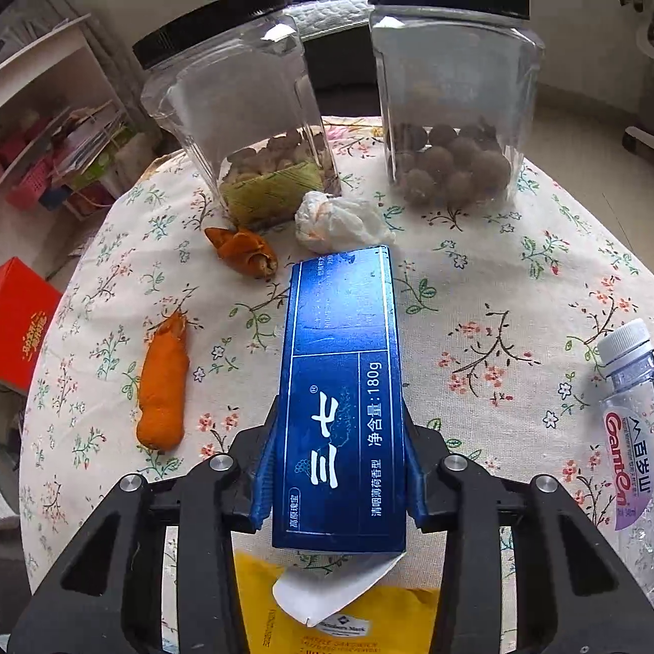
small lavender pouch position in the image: No small lavender pouch visible.
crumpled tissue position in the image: (341,224)
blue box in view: Yes.
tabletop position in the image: (517,282)
